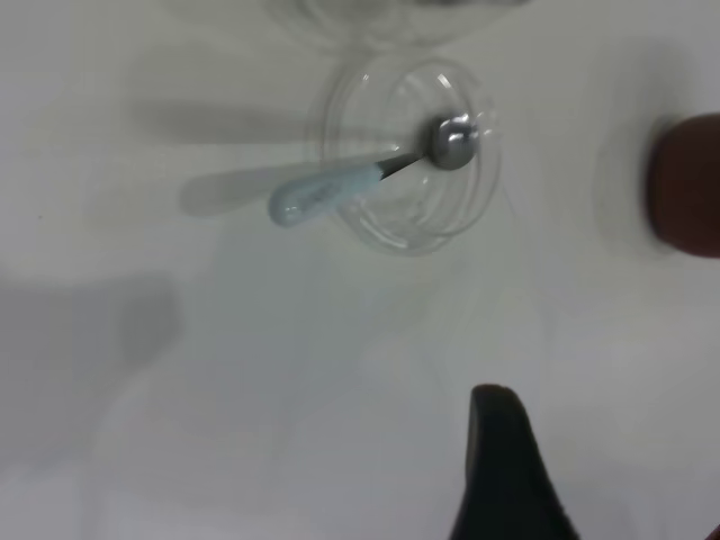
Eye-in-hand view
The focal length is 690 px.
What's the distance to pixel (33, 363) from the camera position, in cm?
21.1cm

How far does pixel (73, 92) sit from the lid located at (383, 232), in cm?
13.6cm

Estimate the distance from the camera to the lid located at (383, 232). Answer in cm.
30.2cm

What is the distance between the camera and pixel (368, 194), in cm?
29.6cm

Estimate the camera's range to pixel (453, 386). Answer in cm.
33.7cm

